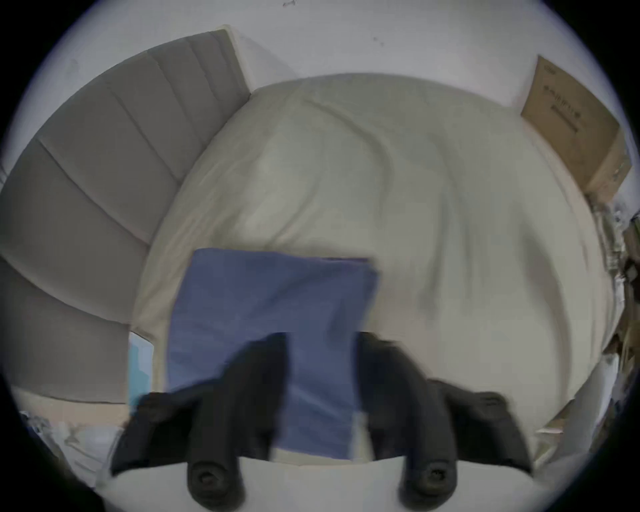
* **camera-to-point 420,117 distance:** 0.332 meters
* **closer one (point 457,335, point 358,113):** point 457,335
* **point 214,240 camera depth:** 0.250 meters
